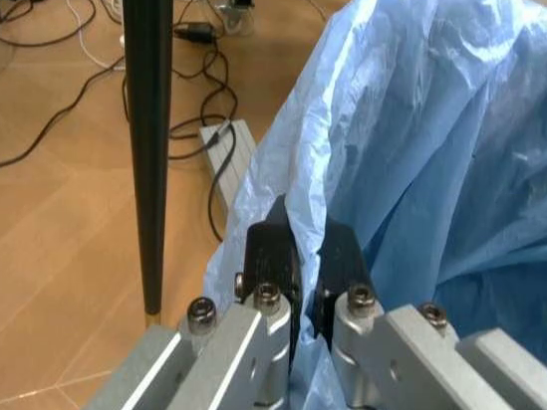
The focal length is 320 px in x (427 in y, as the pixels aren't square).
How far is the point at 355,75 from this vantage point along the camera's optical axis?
122 mm

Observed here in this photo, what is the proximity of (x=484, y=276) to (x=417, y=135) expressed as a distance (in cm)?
9.4

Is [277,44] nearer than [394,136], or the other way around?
[394,136]

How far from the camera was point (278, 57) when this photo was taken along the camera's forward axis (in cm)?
121.2

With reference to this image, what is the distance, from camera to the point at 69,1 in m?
1.184

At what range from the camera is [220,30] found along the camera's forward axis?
4.080ft

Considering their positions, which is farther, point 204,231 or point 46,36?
point 46,36

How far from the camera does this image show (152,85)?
327 millimetres

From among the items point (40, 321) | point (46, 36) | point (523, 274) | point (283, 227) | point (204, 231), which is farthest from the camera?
point (46, 36)

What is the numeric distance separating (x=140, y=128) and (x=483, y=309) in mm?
330

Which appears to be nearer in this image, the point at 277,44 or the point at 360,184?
the point at 360,184

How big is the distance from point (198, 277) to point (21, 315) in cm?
32.3

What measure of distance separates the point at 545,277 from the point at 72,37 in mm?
1289

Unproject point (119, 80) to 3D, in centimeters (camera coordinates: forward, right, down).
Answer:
(98.6, -47.3, -28.8)

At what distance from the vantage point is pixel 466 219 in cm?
18.3

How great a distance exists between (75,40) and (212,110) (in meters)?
0.521

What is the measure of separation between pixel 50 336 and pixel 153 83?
45.6cm

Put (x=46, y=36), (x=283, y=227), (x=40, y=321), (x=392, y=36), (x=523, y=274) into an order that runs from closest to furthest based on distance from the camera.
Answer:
(x=283, y=227)
(x=392, y=36)
(x=523, y=274)
(x=40, y=321)
(x=46, y=36)

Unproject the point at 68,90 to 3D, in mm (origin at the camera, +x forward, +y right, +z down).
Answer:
(926, -595, -250)

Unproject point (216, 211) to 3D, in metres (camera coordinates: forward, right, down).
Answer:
(0.764, -0.134, 0.011)

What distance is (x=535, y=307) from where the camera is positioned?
0.180 m

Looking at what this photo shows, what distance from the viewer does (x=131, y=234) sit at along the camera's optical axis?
0.705m

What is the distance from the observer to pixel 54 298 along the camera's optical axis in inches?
23.75
